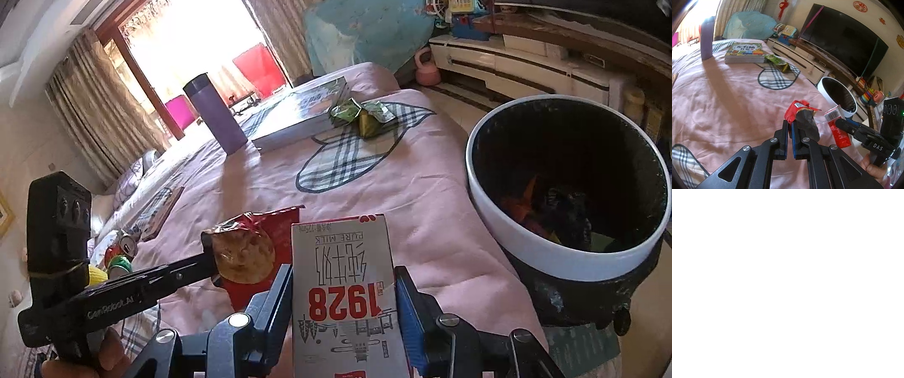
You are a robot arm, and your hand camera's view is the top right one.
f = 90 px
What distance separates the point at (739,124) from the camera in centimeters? ~16.5 cm
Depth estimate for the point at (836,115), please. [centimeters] ~17.6 cm
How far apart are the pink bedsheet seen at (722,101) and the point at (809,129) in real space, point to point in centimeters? ~20.3 cm
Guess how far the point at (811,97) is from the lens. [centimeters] ~28.7 cm
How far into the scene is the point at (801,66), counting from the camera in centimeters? ~115.4 cm
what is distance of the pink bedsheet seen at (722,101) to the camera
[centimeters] ~18.4 cm
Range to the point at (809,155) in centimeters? ~6.3 cm
